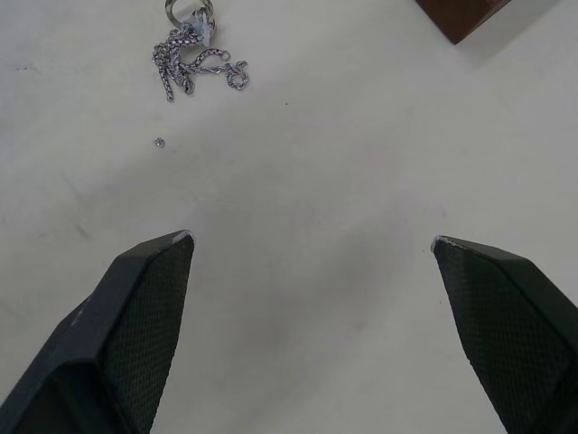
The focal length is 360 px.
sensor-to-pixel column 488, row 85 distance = 6.7 in
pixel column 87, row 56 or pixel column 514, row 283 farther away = pixel column 87, row 56
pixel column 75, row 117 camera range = 5.8 in
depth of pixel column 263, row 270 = 5.8 in
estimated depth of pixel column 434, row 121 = 6.4 in
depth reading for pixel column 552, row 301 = 2.5 in
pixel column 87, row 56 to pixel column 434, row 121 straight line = 6.2 in
